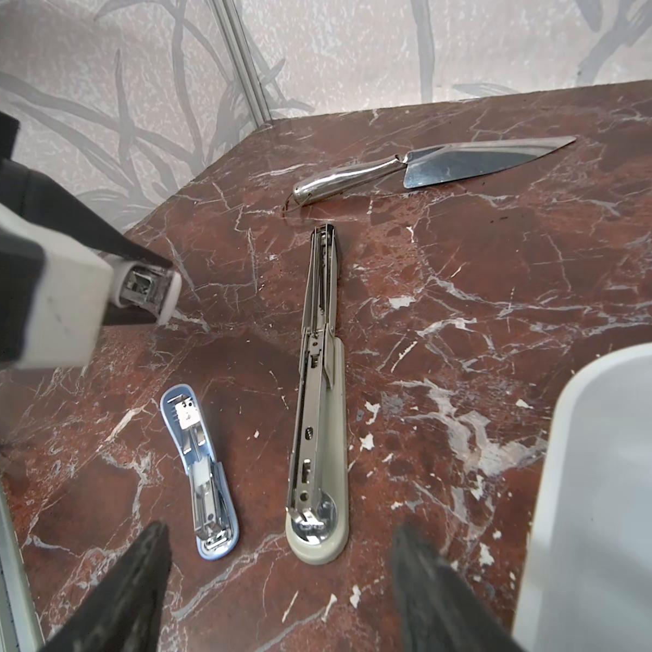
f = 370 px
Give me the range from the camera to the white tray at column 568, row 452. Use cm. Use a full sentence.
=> The distance between the lens and the white tray is 14.1cm.
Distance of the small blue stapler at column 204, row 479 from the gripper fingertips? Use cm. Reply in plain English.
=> Straight-line range from the fingertips to the small blue stapler at column 204, row 479: 16.9cm.
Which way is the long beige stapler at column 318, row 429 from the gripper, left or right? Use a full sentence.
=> In this image, the long beige stapler at column 318, row 429 sits on the gripper's right.
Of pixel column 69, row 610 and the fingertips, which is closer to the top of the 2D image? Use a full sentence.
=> The fingertips are closer to the top edge than pixel column 69, row 610.
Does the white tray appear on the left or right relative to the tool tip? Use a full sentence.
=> Compared with the jaws, the white tray is off to the right.
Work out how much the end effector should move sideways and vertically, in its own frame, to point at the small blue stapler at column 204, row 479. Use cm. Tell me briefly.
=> Move the gripper 4.5cm to the left and 11.1cm down.
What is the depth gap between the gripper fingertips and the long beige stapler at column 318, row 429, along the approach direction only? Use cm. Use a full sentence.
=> The approach-axis offset between the TCP and the long beige stapler at column 318, row 429 is 11.7cm.
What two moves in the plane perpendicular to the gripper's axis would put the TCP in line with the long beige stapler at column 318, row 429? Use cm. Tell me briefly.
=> The gripper should go 3.0cm to the right and 6.9cm down.
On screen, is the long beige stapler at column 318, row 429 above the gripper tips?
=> Yes.
